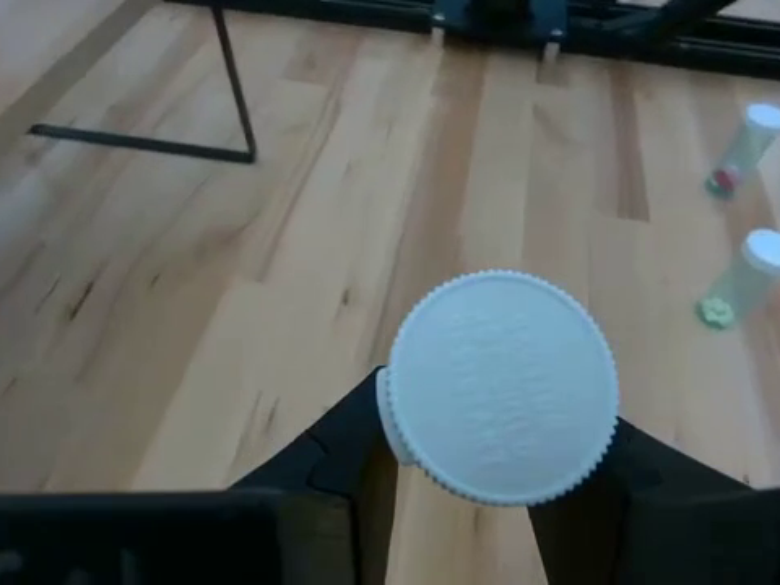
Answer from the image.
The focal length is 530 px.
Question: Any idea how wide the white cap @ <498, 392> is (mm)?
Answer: approximately 28mm

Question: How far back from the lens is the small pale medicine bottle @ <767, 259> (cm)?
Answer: approximately 27.0cm

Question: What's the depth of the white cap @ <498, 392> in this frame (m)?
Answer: approximately 0.061m

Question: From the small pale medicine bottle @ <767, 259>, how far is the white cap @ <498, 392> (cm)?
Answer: approximately 27.5cm

